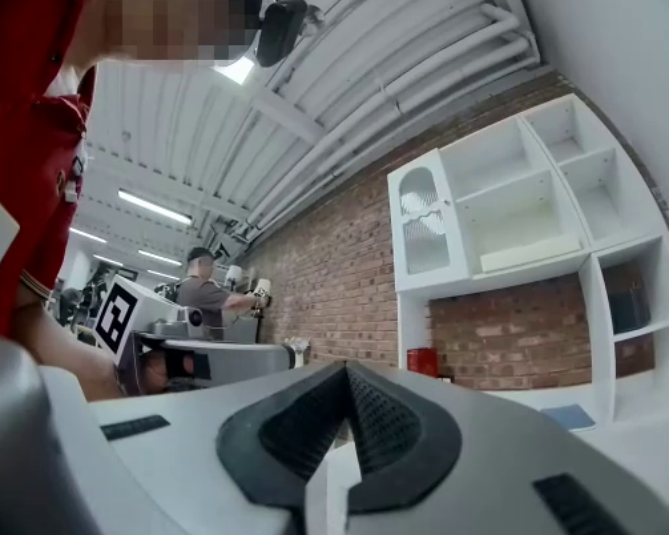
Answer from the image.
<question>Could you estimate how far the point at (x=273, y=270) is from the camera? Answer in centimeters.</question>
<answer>~264.7 cm.</answer>
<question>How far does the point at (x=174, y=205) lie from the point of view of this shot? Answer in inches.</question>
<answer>~116.4 in.</answer>
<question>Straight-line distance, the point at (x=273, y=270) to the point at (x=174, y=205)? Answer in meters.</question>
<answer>~2.279 m.</answer>
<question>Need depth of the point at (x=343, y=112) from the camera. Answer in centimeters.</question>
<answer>~159.3 cm.</answer>
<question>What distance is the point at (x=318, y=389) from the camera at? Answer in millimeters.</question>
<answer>~81 mm.</answer>
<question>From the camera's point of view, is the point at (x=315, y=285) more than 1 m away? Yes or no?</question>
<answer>Yes.</answer>
